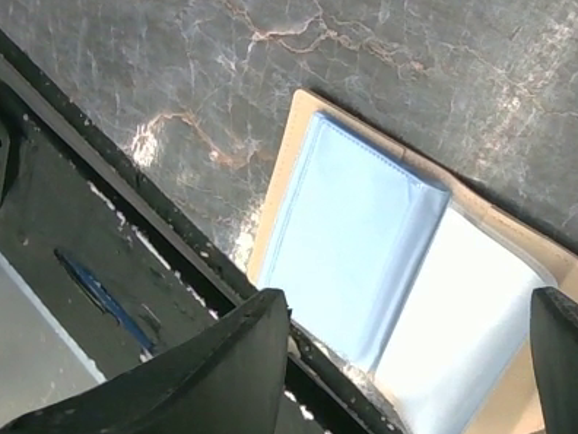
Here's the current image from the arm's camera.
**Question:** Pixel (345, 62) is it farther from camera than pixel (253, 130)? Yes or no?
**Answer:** No

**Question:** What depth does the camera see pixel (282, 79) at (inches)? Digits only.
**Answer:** 11.3

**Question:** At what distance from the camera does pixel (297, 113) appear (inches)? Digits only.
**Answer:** 11.0

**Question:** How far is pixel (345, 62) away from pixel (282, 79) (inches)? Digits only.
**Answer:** 1.4

